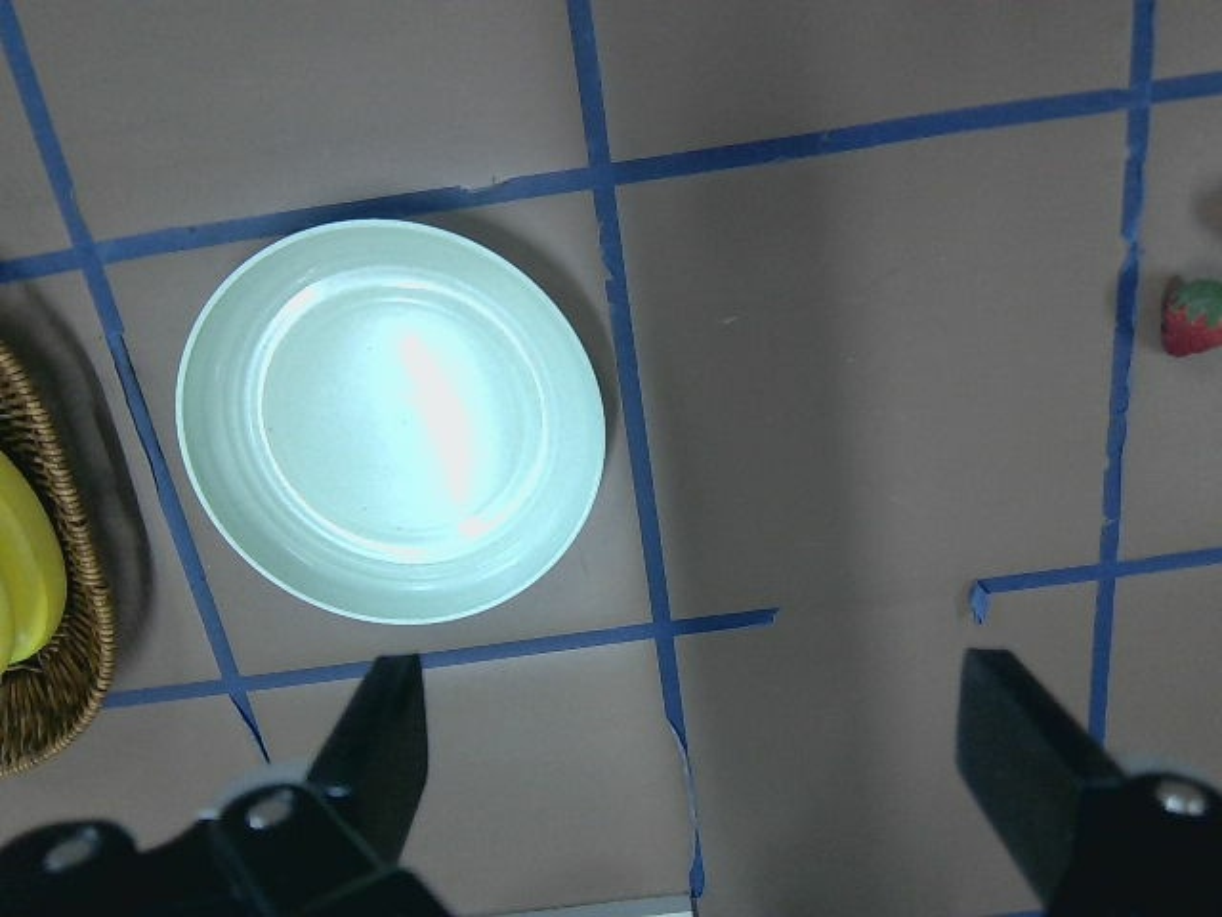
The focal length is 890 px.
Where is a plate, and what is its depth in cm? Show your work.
Location: (392, 438)
Edges: (195, 324), (584, 518)
Size in pixels = sqrt((584 - 195)^2 + (518 - 324)^2) = 435 px
Real size: about 19.5 cm
Distance from the camera = focal length * real size / size in pixels = 890 * 19.5 / 435 = 39.9 cm
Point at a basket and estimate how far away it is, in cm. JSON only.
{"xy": [52, 692], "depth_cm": 46.6}
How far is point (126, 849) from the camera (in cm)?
9.5
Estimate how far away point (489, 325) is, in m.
0.413
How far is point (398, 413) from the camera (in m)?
0.429
